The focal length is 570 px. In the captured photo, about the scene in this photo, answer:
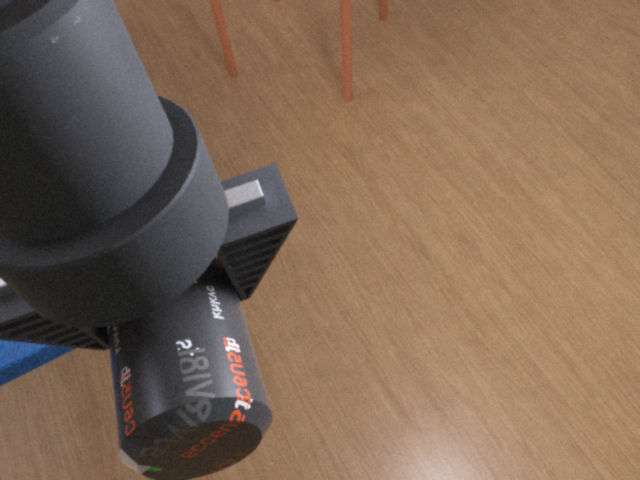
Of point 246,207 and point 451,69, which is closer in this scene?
point 246,207

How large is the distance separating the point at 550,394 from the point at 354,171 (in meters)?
0.746

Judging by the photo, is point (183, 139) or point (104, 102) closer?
point (104, 102)

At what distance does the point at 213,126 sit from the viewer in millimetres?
1706

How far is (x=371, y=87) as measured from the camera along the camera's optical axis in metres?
1.745

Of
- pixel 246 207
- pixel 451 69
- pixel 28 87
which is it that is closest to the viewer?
pixel 28 87

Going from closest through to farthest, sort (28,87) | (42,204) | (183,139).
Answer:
(28,87) → (42,204) → (183,139)

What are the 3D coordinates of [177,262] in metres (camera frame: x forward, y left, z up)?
(0.192, 0.048, -0.008)

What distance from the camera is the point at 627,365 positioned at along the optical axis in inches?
49.83

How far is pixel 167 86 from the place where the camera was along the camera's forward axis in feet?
5.919

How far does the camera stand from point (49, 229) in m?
0.169

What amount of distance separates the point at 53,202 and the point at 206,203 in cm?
5.1

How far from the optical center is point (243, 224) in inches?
8.89

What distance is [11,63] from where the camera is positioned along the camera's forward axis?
0.132 meters

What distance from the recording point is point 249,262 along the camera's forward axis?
0.784ft

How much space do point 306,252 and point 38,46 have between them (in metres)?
1.333

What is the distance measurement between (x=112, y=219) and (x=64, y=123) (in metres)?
0.038

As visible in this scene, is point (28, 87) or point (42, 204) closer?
point (28, 87)

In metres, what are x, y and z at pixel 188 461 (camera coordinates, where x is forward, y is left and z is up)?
(0.227, 0.052, -0.088)

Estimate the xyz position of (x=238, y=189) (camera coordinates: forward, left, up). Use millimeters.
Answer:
(230, 33, 20)

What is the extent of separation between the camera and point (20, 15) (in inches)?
5.27

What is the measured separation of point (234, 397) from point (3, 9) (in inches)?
5.65

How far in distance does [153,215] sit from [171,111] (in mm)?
50
